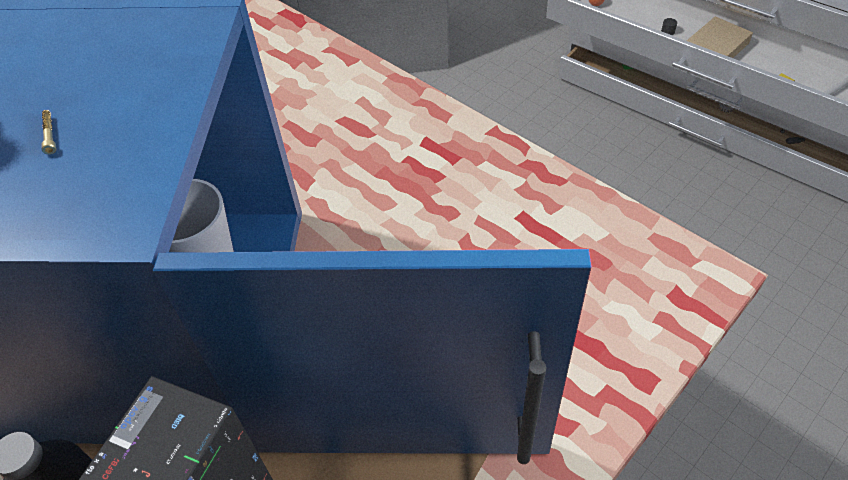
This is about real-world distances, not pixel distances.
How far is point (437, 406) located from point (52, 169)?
1.100 ft

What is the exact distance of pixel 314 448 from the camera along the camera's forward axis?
66.5 centimetres

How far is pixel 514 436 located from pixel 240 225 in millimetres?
392

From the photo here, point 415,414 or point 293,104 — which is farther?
point 293,104

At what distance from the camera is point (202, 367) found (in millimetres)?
561

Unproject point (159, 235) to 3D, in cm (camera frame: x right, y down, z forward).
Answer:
(-16.9, -0.3, 46.8)

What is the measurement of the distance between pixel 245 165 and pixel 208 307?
32.0 cm

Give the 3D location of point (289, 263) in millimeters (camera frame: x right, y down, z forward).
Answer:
(-82, 14, 449)

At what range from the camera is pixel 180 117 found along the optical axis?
0.537 m

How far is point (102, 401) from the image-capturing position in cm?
61.7

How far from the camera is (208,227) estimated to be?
690 mm

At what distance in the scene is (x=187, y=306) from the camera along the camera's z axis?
0.483 meters

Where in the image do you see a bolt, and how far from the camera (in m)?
(47, 134), 0.521 m

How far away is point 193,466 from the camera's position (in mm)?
454

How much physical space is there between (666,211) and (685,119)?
26.6 cm

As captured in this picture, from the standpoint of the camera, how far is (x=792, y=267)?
1.549 m

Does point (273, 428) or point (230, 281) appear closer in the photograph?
point (230, 281)

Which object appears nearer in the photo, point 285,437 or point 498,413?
point 498,413
